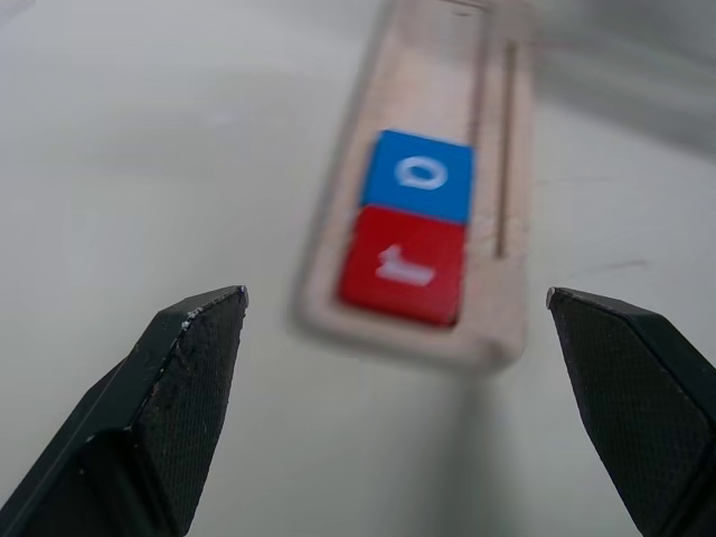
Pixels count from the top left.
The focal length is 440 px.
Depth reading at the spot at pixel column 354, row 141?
15.0 cm.
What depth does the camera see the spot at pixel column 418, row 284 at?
11.0 cm.
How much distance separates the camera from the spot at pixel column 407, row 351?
11.2 cm.
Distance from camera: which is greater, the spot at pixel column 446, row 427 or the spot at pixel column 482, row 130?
The spot at pixel column 482, row 130.
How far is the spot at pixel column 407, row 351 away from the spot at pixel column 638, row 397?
5.3 cm.
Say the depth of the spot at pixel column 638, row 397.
7.1 cm.
